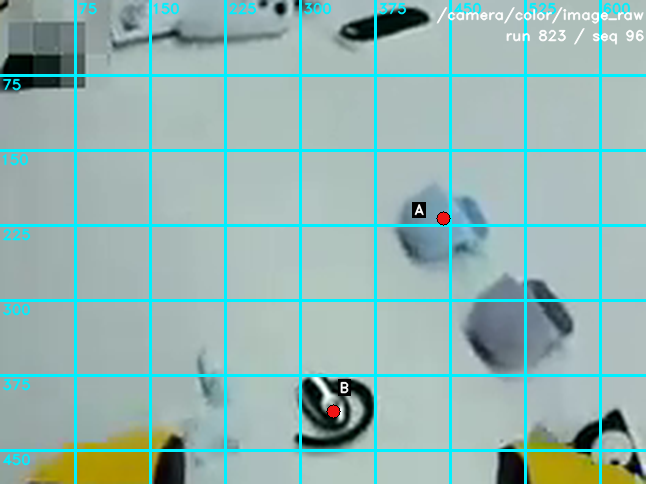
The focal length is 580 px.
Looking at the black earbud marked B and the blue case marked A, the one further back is the blue case.
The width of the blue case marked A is 6 cm.
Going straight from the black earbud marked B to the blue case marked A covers 15 cm.
